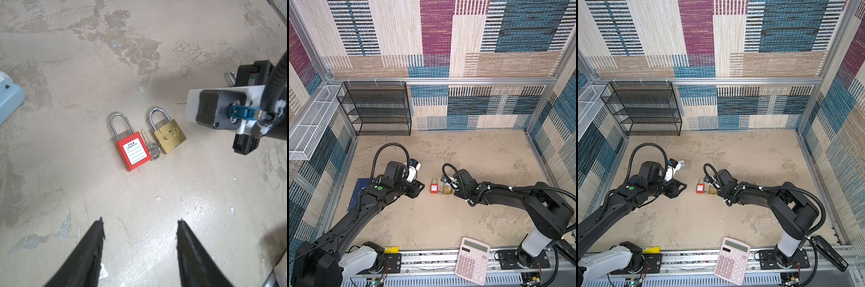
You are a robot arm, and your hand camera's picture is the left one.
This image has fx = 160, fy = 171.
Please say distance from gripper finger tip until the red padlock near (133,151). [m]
0.149 m
